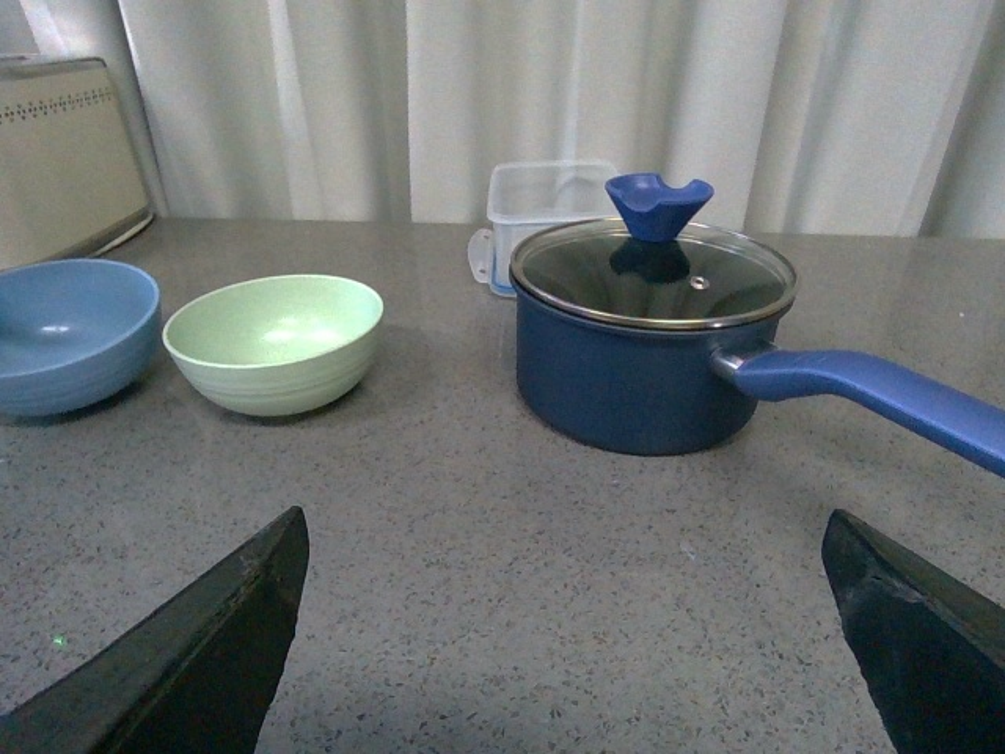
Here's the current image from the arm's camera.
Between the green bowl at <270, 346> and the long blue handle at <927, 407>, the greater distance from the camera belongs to the green bowl.
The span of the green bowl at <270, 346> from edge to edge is 120mm.
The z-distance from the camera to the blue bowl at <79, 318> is 454mm.
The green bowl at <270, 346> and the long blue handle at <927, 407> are 385mm apart.
